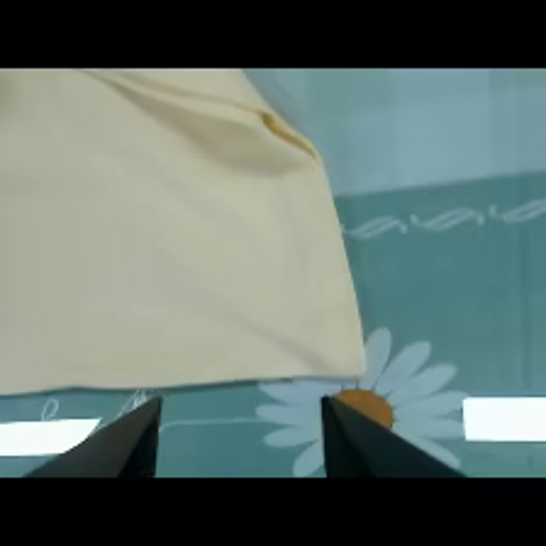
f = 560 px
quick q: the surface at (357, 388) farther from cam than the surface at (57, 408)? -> no
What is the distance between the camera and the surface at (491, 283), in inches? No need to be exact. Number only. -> 11
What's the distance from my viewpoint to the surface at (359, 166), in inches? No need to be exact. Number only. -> 11
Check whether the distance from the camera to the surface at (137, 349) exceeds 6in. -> yes
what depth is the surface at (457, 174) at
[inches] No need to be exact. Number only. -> 11
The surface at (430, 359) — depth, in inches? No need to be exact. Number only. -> 12
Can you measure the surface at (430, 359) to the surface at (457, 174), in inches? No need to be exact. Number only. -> 4
